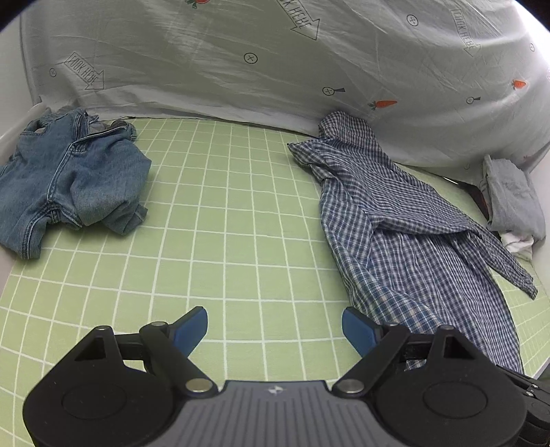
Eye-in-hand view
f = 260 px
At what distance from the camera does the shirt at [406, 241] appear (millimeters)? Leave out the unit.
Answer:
377
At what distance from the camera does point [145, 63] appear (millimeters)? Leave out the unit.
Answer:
397
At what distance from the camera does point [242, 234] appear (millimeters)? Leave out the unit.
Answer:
325
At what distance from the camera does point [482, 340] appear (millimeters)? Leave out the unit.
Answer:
270
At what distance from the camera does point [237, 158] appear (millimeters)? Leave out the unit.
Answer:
439
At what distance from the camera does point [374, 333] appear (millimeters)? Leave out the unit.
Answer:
98
